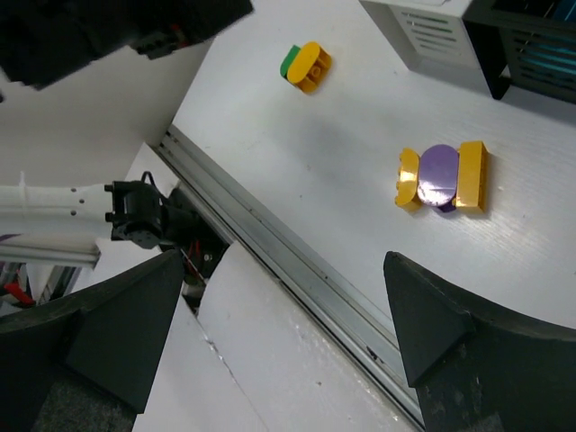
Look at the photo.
### Suppose two copies of the black bin at column 526, row 36 slid sideways at the same speed in opposite directions. Which way, left or right, is the one that exits the photo first going?
right

### Going by the picture, should the black bin at column 526, row 36 be shifted left or right to make it more off-centre?
right

### Would turning the camera right swing it toward or away from the purple round lego at column 438, row 161?
toward

### If the purple round lego at column 438, row 161 were removed, would the number of items to the left of the gripper, from the camera's view, go down?
no

